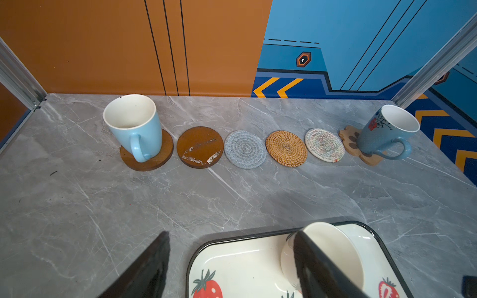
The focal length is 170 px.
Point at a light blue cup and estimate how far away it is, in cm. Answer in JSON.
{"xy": [130, 114], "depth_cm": 32.6}
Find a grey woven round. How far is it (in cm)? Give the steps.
Position in the image: (244, 147)
Edge pixels: (224, 142), (265, 157)
Size in pixels = sqrt((265 - 224)^2 + (157 - 142)^2) = 44 px
True size ≈ 10.5 cm
Depth = focal length * true size / size in pixels = 170 * 10.5 / 44 = 40.6 cm
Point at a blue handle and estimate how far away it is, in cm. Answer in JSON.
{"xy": [141, 157], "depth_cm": 27.6}
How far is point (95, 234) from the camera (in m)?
0.280
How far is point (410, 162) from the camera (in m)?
0.457
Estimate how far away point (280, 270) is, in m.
0.278
